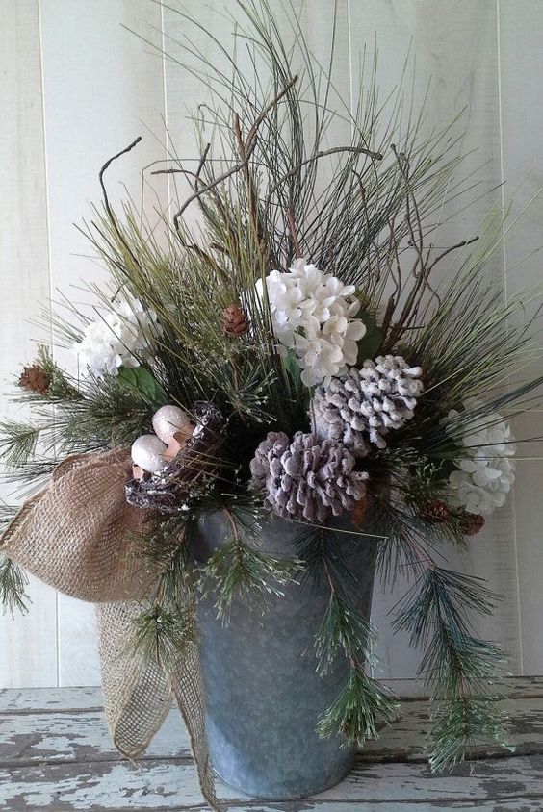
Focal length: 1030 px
Operator: Determine whether the white flower cluster at 315,319 is wider than 5 cm.
Options: No | Yes
Robot: Yes
Operator: What's the real length of the galvanized metal bucket at 275,674, longest dimension?
Options: 24.3 cm | 5.9 cm | 2.9 cm | 12.0 cm
Robot: 24.3 cm
Operator: Please tell me how long the frosted pine cone at 306,476 is.
Options: 17.8 cm | 9.0 cm
Robot: 9.0 cm
